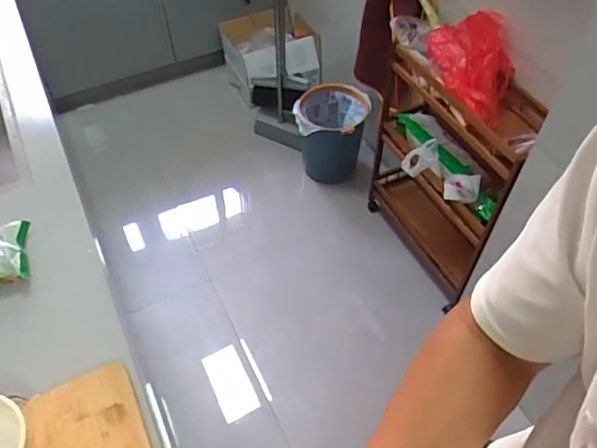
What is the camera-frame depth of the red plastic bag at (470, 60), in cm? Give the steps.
Edge pixels: (488, 10), (488, 124)
Physical span across the line of sight ≈ 28.3 cm
Span in the image = 124 - 10 = 114 px
Focal length ≈ 530 px
Distance = focal length * physical span / span in the image = 530 * 28.3 / 114 = 131.6 cm
